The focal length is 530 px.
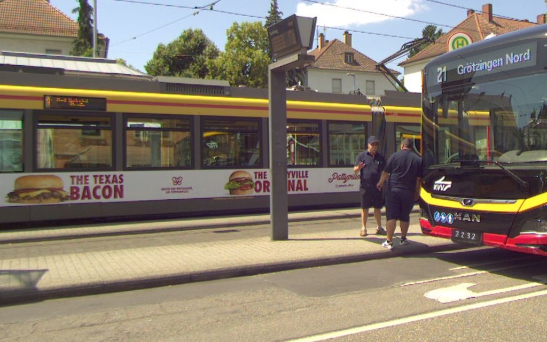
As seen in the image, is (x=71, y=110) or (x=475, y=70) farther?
(x=71, y=110)

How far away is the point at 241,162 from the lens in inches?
529

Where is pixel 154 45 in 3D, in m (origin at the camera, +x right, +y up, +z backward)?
(-16.19, 16.68, -73.66)

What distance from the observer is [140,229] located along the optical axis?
35.9ft

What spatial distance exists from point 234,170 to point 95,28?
2967 cm

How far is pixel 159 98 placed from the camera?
12.6 m

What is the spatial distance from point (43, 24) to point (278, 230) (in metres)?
36.7

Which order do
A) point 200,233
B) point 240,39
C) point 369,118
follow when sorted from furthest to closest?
point 240,39 > point 369,118 > point 200,233

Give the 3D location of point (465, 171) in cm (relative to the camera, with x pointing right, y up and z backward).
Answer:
(256, 0, -682)

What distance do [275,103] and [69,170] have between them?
5.43 meters

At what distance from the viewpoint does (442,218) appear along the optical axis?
7124mm

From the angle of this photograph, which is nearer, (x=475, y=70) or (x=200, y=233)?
(x=475, y=70)

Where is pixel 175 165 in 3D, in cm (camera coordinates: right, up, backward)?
(-229, 13, -1269)

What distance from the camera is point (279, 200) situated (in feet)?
29.0

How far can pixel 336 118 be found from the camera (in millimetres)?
14672

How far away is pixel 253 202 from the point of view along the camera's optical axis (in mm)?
13563

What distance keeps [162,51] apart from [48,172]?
206 ft

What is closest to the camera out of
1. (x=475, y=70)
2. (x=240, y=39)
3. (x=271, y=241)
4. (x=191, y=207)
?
(x=475, y=70)

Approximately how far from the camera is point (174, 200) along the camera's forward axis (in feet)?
41.7

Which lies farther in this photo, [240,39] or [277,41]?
[240,39]

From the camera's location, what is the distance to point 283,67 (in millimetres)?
8662

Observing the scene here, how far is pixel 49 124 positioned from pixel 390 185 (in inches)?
299

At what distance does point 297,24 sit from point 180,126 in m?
5.61
